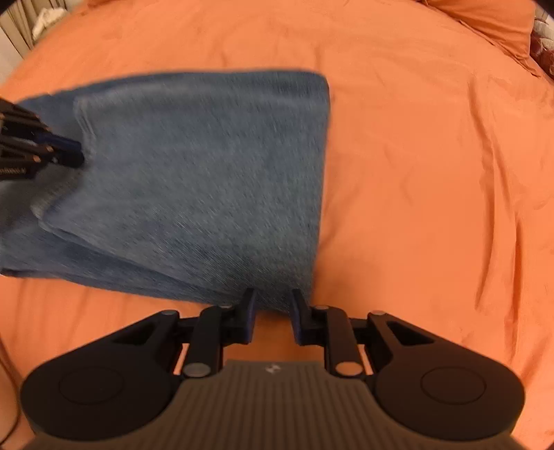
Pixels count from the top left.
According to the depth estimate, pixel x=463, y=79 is 24.7 centimetres from the camera.
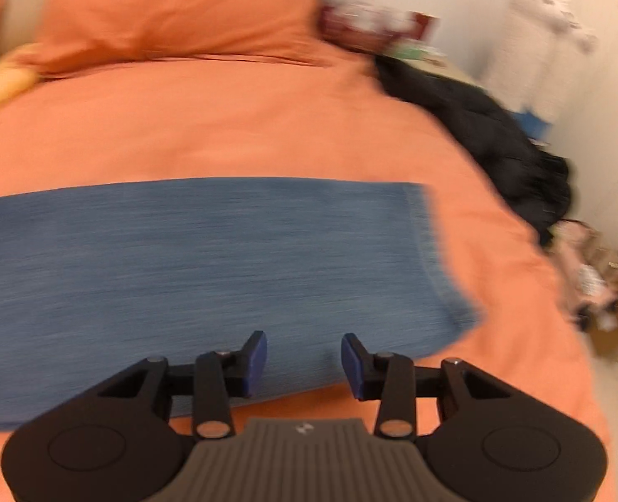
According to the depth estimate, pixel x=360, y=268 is 24.8 centimetres from the camera.
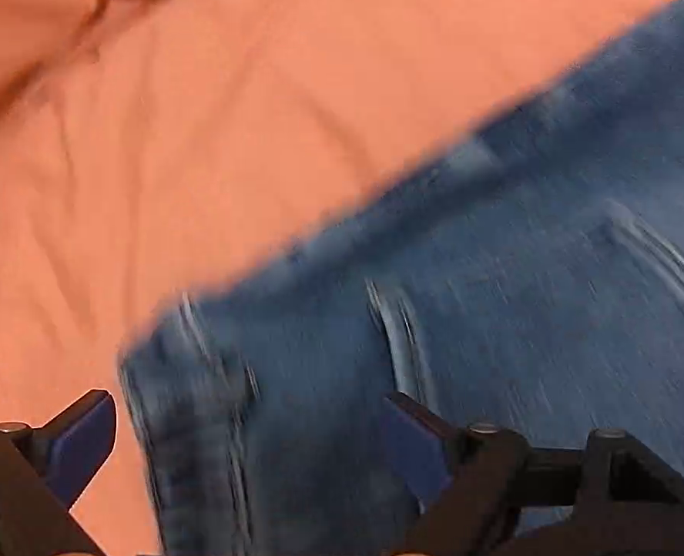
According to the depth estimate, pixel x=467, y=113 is 28.9 centimetres from the camera.
